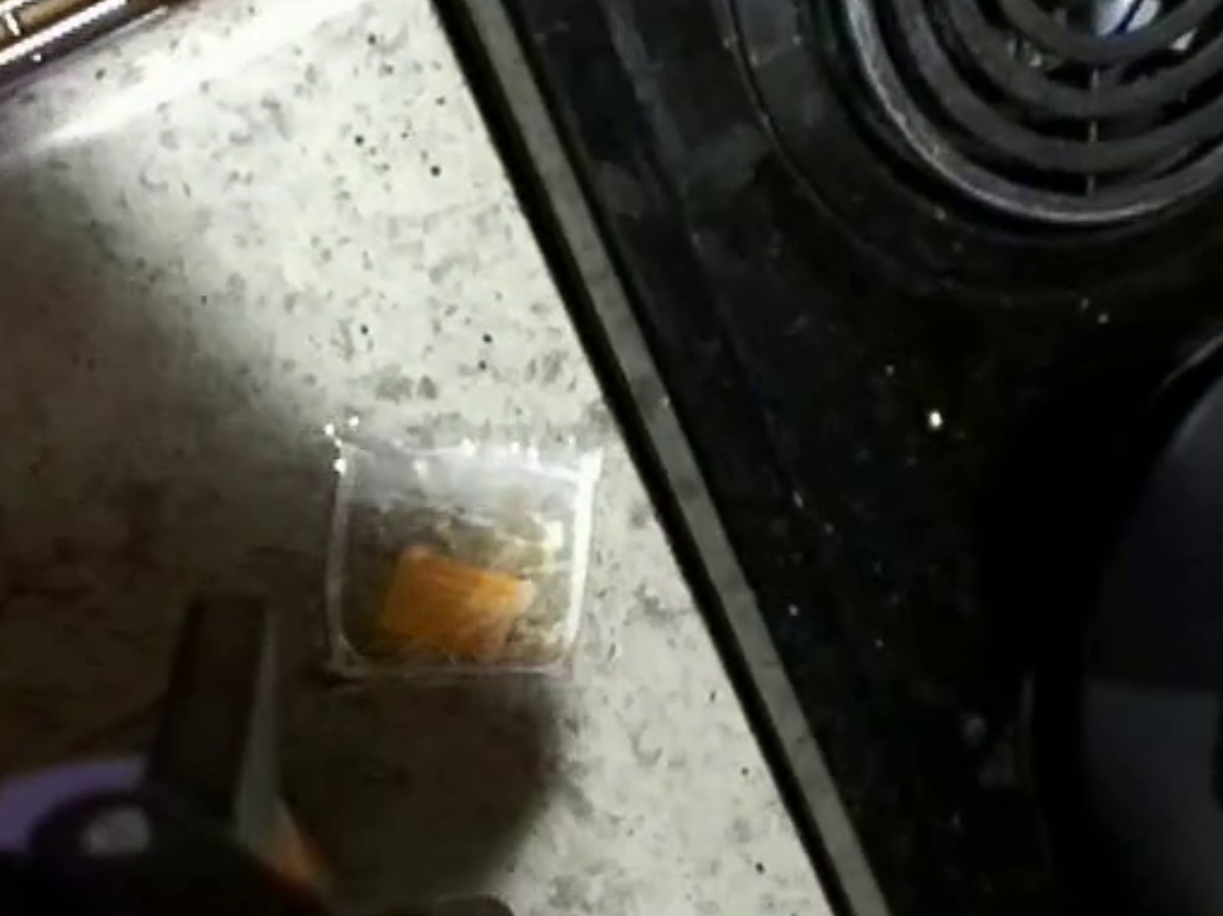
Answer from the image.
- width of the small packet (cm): 7.1
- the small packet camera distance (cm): 47.4
